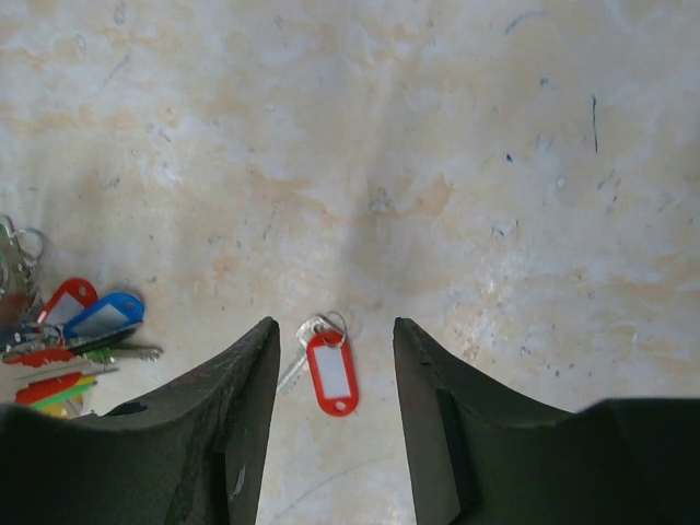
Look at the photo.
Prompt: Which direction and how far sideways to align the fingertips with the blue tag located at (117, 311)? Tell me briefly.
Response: Around 12.1 cm to the left.

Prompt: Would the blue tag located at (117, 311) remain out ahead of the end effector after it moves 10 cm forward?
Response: no

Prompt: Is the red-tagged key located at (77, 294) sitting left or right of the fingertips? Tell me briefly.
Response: From what I can see, left.

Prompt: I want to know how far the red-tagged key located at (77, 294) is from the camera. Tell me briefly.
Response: Somewhere near 23.4 cm.

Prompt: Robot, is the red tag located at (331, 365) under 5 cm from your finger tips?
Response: no

